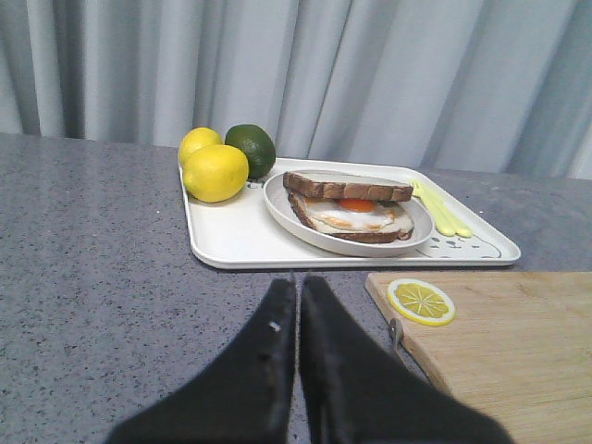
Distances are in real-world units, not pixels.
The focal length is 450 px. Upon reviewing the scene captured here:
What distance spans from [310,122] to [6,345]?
1.704 ft

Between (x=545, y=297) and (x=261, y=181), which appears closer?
(x=545, y=297)

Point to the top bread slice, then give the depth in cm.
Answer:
(348, 186), 48.9 cm

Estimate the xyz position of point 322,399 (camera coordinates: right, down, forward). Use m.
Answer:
(0.004, 0.034, 0.078)

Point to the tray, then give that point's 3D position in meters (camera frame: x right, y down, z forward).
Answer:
(240, 243), at (-0.057, 0.042, 0.454)

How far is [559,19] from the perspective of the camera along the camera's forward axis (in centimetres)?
76.0

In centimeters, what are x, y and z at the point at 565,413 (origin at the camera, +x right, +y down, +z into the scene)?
(18.2, 14.4, 30.8)

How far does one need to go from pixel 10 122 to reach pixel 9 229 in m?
0.26

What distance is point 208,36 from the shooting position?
2.100 ft

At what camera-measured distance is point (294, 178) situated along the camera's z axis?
0.53m

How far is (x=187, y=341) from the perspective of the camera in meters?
0.32

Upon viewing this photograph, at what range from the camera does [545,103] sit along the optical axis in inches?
32.96

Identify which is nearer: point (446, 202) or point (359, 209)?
point (359, 209)

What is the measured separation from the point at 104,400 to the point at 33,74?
496 millimetres

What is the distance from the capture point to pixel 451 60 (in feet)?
2.44

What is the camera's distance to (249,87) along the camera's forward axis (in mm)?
669

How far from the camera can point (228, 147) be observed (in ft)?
1.73

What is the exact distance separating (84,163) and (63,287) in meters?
0.25

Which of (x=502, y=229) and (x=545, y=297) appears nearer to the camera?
(x=545, y=297)
